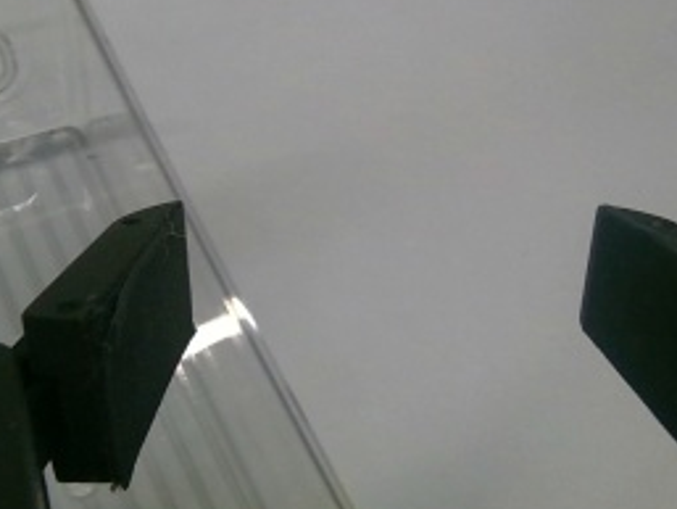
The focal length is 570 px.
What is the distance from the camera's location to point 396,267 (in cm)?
24.5

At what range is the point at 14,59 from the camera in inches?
7.29

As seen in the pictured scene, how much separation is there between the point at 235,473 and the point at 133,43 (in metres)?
0.189

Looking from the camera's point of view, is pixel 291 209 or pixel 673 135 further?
pixel 673 135

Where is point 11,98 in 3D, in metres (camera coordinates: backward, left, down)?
(-0.210, 0.123, -0.059)

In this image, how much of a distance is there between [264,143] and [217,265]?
0.062 m

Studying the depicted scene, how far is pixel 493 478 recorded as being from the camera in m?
0.220

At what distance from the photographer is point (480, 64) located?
1.026 ft

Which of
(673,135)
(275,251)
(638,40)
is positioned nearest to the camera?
(275,251)

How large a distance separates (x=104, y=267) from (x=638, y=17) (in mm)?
413

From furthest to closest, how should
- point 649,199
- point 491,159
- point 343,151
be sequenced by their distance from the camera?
1. point 649,199
2. point 491,159
3. point 343,151

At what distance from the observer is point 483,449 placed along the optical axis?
0.223 metres

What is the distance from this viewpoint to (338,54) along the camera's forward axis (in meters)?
0.286

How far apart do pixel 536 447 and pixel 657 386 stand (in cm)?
15.6

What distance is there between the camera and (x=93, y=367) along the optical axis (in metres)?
0.066

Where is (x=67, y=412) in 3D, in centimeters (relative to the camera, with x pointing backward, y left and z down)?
(-6.8, 3.2, 1.9)

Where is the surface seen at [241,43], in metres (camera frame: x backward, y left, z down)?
(-0.271, 0.047, -0.102)

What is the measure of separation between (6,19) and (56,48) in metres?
0.024

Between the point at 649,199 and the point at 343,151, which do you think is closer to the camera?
the point at 343,151

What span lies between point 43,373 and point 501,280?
22.0 cm

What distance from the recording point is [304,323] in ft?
0.733

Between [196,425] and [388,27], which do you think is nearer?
[196,425]

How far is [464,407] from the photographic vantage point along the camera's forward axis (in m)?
0.228
